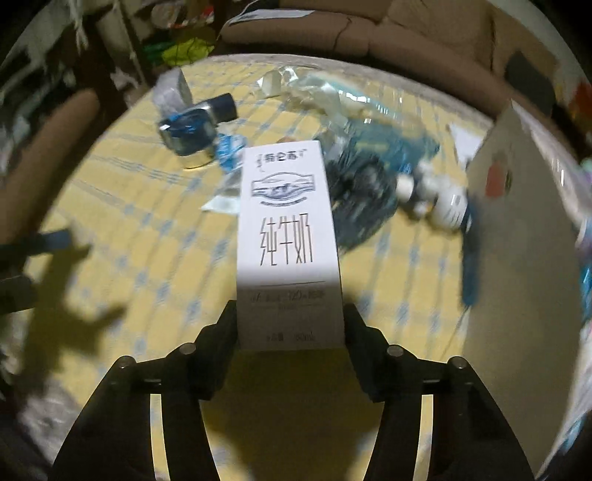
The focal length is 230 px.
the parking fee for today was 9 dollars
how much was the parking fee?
the parking fee was 9 dollars.
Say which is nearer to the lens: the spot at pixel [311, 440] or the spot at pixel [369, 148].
spot at pixel [311, 440]
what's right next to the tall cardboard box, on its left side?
a white and dark bottle-like object
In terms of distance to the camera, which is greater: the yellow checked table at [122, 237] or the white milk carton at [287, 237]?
yellow checked table
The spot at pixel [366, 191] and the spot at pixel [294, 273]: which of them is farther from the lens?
spot at pixel [366, 191]
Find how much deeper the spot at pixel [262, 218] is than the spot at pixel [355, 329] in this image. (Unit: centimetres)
3.0
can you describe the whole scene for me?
a black two-fingered gripper is holding a carton above a table with a patterned cloth. there's crumpled plastic and other clutter on the table, with a big cardboard box on the right. a sofa sits in the background.
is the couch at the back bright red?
no, it's brown
